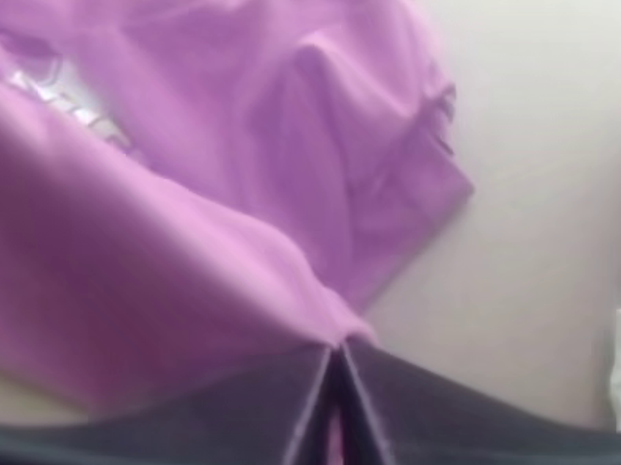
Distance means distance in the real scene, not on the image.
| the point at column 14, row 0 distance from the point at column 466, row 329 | 27 cm |
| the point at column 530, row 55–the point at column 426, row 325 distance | 13 cm |
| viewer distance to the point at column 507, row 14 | 23 cm |
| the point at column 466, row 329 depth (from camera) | 21 cm |
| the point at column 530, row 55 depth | 22 cm |
